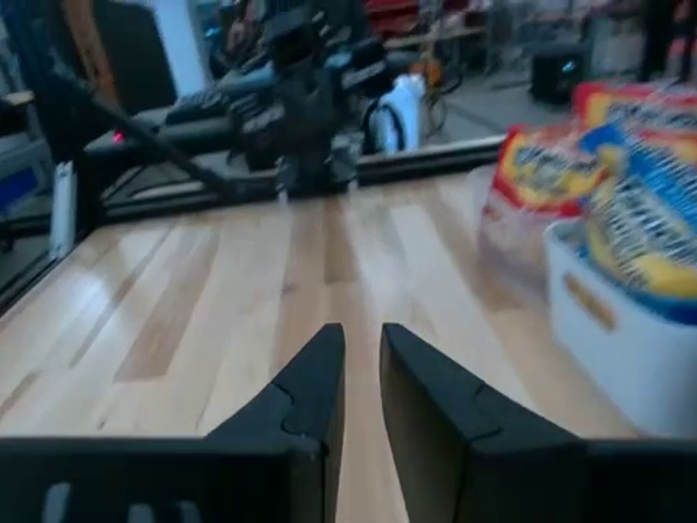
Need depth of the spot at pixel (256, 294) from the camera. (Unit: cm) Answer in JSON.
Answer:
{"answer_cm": 45.0}
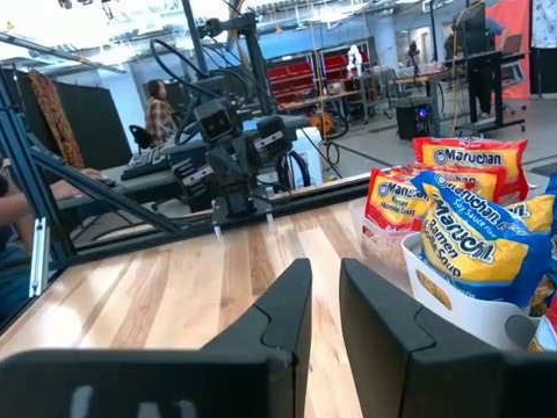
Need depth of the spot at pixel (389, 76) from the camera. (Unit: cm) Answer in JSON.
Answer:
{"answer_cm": 463.4}
